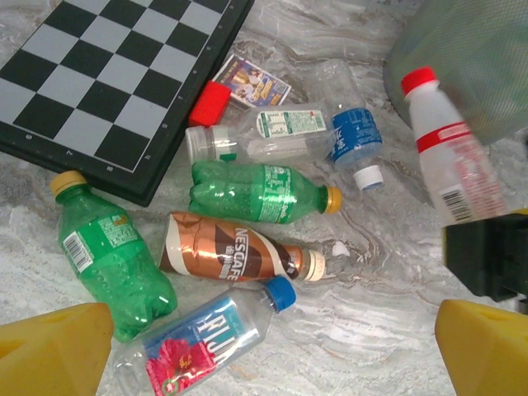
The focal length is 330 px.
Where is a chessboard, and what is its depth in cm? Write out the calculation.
Pixel: (100, 90)
Opposite edges: (37, 28), (191, 108)
Size in pixels = √((191 - 37)² + (108 - 28)²) = 174 px
Actual size ≈ 18.3 cm
Depth = focal length · actual size / size in pixels = 330 · 18.3 / 174 = 34.7 cm
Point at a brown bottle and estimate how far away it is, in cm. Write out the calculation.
Pixel: (209, 247)
Opposite edges: (240, 280), (249, 228)
Size in pixels = √((249 - 240)² + (280 - 228)²) = 53 px
Actual size ≈ 4.9 cm
Depth = focal length · actual size / size in pixels = 330 · 4.9 / 53 = 30.5 cm
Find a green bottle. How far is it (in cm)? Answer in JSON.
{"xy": [109, 256], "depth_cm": 26.6}
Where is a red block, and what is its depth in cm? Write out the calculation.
Pixel: (211, 105)
Opposite edges: (197, 101), (223, 113)
Size in pixels = √((223 - 197)² + (113 - 101)²) = 29 px
Actual size ≈ 3.2 cm
Depth = focal length · actual size / size in pixels = 330 · 3.2 / 29 = 36.4 cm
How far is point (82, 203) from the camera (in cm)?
28.7
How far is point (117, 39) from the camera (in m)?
0.359
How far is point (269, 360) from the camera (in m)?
0.322
